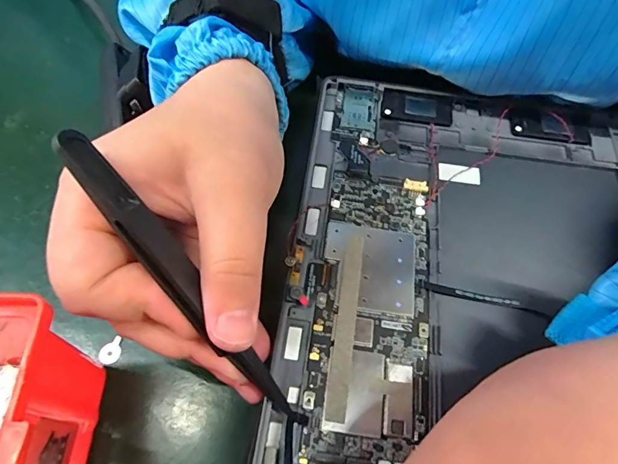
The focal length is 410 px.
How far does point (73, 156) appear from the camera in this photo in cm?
11.7

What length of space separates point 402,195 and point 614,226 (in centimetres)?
10.3

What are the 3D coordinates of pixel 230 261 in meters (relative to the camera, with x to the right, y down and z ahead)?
(-0.023, 0.009, 0.123)

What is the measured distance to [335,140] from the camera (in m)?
0.210

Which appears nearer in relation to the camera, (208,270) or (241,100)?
(208,270)

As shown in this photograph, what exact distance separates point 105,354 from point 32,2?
277mm

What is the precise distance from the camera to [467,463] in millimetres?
82

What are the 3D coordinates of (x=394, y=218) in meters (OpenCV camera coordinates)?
(0.039, -0.006, 0.188)

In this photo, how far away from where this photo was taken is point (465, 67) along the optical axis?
0.200 meters

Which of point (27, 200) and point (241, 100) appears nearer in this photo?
point (241, 100)

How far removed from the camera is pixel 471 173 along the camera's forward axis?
20.4cm

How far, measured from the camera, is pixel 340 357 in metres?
0.156

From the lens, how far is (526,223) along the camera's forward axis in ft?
0.647

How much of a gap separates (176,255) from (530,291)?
0.147m

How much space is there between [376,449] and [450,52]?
0.593 feet

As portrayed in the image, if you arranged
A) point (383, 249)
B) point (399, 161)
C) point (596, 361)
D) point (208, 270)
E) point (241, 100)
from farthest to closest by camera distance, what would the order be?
point (399, 161)
point (383, 249)
point (241, 100)
point (208, 270)
point (596, 361)

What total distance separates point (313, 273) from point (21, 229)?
14.8 cm

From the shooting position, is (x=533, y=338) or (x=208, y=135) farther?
(x=533, y=338)

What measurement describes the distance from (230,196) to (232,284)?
0.027 m

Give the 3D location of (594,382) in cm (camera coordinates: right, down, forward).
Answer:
(5.9, 3.1, 8.5)

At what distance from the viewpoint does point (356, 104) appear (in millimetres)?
221

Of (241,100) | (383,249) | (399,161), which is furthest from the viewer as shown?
(399,161)

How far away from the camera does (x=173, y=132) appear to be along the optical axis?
5.19 inches
